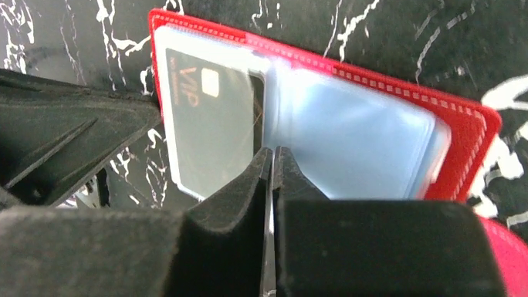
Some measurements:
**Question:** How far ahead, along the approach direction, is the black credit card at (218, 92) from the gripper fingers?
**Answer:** I'd say 2.0 centimeters.

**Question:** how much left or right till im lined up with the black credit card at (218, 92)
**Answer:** 2.4 centimeters to the left or so.

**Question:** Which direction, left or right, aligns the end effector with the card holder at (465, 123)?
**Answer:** That's right.

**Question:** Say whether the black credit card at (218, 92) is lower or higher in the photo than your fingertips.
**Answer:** The black credit card at (218, 92) is higher in the photo.

